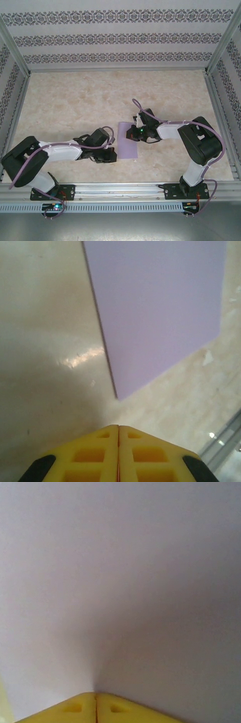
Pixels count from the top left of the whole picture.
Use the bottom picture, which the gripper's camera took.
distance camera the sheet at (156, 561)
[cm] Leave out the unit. 7.0
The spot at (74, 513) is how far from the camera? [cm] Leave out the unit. 8.1
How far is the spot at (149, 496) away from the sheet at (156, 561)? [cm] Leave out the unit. 1.5
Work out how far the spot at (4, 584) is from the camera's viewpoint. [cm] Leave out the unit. 11.2
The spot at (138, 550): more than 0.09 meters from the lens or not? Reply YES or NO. NO
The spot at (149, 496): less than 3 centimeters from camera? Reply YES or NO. NO
